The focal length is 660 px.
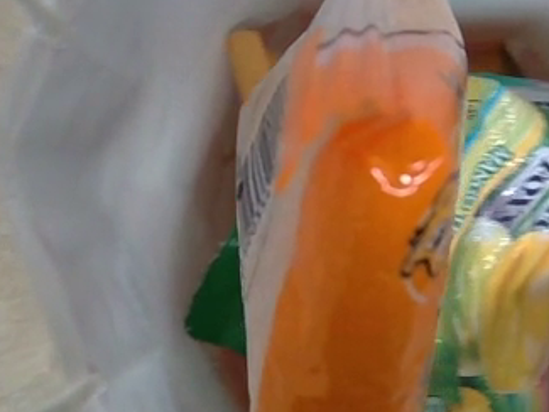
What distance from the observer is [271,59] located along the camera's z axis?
0.242 metres

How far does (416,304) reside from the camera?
0.061 meters

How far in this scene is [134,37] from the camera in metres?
0.170

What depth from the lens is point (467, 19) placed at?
0.871 ft

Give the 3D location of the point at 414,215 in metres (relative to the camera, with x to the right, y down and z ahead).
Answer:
(0.012, 0.001, 0.057)

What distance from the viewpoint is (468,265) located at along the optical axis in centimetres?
18.5

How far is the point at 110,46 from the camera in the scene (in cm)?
15.9

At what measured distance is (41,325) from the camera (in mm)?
393

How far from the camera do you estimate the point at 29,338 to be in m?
0.394

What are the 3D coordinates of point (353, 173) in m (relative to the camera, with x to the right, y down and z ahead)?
(0.007, -0.003, 0.057)

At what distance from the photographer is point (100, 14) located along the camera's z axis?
0.149 metres

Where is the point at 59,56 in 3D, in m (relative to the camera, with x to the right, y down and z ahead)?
(-0.045, -0.031, 0.140)
